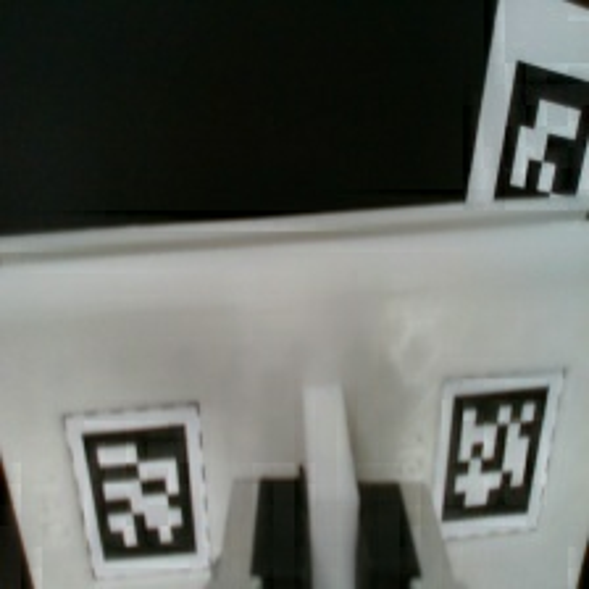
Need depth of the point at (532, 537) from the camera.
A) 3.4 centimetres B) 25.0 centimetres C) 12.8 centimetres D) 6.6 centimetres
C

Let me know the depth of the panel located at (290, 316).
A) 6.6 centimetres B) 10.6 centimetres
B

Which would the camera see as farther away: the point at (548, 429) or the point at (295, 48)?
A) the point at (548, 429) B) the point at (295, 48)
B

